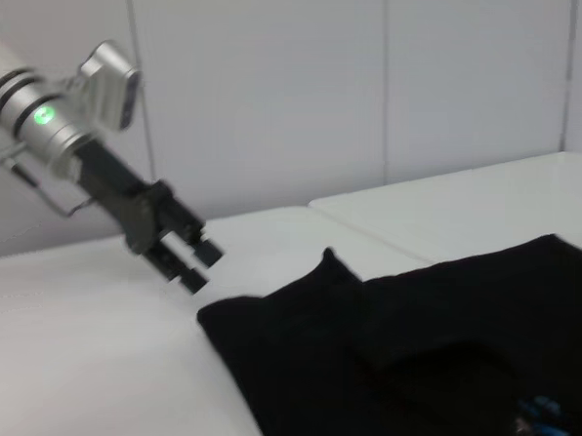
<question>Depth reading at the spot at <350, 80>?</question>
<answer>37.2 inches</answer>
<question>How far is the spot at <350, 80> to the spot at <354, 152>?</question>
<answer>4.7 inches</answer>
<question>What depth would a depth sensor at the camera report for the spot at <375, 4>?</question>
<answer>36.4 inches</answer>
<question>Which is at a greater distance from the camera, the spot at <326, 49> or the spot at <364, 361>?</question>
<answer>The spot at <326, 49></answer>
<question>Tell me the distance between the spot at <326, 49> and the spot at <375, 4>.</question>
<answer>4.2 inches</answer>
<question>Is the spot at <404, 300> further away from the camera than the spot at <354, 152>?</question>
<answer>No</answer>
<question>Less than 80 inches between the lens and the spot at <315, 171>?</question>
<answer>Yes</answer>
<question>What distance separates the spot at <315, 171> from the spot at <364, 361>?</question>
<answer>21.3 inches</answer>
